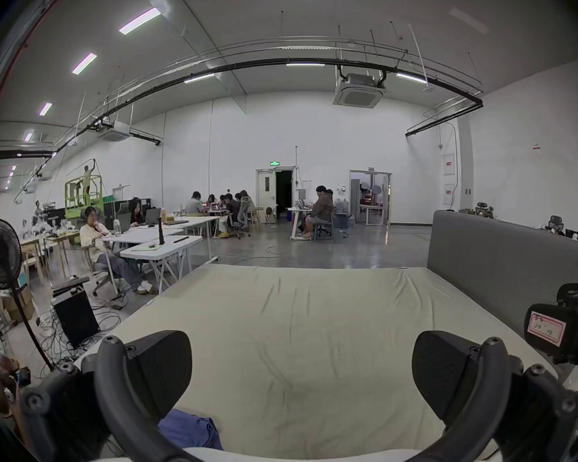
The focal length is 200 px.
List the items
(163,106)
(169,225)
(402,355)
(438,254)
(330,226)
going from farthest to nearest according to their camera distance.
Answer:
1. (163,106)
2. (330,226)
3. (169,225)
4. (438,254)
5. (402,355)

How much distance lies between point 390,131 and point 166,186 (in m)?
9.768

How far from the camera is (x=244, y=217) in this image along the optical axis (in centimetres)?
493.7

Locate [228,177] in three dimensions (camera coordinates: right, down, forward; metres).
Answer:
(-2.394, -2.114, 7.336)

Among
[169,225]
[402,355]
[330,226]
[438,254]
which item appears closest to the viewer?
[402,355]

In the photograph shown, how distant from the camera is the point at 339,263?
10.234 ft

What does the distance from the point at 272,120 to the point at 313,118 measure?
1.584 metres

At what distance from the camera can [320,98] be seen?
21.262ft

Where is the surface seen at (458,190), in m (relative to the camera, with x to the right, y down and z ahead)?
(6.361, -1.584, 5.451)

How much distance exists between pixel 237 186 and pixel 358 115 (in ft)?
18.197

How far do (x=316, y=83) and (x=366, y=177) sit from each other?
4.092 m

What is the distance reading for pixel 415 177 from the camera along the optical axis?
661.2 cm

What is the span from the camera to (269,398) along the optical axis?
44.5cm

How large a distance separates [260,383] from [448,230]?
4.929 feet

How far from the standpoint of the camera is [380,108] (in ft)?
20.619

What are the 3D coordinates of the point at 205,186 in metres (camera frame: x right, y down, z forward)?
(-3.412, -1.833, 7.465)

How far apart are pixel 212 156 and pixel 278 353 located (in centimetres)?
805.1

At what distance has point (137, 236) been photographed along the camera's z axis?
1.560 m

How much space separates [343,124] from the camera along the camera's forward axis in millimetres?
6603

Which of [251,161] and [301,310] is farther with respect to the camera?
[251,161]

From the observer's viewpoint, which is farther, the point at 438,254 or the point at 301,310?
the point at 438,254

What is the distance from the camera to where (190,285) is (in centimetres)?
121.8

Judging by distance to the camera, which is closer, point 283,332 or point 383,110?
point 283,332
